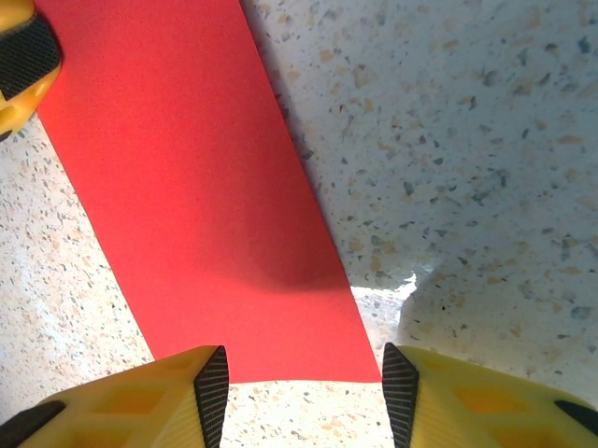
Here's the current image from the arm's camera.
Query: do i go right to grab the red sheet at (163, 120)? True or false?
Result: false
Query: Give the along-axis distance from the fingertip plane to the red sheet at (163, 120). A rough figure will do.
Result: 46 millimetres or so.
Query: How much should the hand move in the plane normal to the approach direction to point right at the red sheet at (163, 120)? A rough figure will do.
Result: It's 43 millimetres left and 52 millimetres up in the gripper's frame.
